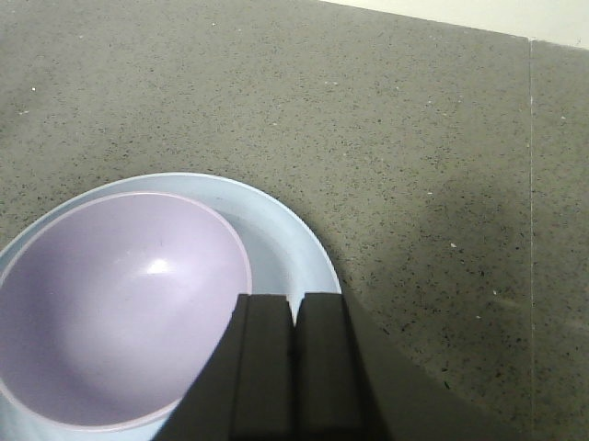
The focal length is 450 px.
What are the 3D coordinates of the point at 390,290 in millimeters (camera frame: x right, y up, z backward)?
(65, -59, -313)

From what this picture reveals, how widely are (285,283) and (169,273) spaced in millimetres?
76

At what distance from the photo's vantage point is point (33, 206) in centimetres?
34.8

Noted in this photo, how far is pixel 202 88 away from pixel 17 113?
0.536 feet

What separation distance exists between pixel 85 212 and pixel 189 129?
0.152m

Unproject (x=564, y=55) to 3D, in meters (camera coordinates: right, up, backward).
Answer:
(0.282, 0.157, -0.487)

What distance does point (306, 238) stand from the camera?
30.5 centimetres

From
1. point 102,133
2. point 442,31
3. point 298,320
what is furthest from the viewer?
point 442,31

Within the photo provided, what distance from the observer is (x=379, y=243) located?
1.101ft

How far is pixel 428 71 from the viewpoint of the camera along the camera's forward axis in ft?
1.522

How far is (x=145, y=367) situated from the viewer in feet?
0.863

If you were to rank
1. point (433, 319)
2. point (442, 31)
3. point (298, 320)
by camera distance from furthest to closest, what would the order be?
1. point (442, 31)
2. point (433, 319)
3. point (298, 320)

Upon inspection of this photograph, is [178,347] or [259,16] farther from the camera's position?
[259,16]

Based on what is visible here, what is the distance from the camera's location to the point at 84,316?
0.278 meters

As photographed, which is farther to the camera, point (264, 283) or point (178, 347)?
point (264, 283)

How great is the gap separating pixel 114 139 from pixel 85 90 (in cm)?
7.7

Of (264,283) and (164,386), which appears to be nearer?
(164,386)

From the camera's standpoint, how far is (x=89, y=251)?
0.925ft

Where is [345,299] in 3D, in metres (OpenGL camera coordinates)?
(0.012, -0.022, -0.108)

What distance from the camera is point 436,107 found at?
43.1cm

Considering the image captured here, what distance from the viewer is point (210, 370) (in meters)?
0.082

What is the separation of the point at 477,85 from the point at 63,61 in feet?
1.342

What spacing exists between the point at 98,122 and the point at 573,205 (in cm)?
40.2
